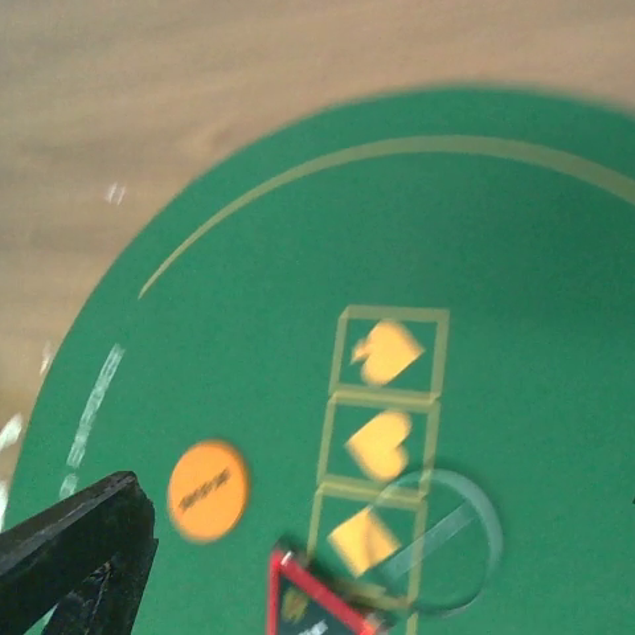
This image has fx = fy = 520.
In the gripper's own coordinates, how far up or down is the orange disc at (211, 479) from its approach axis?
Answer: The up/down move of the end effector in its own frame that lines it up with the orange disc at (211, 479) is 127 mm down.
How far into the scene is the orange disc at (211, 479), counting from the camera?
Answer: The camera is 276 mm from the orange disc at (211, 479).
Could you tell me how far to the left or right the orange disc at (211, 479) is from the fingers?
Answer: Maybe 98 mm to the left.
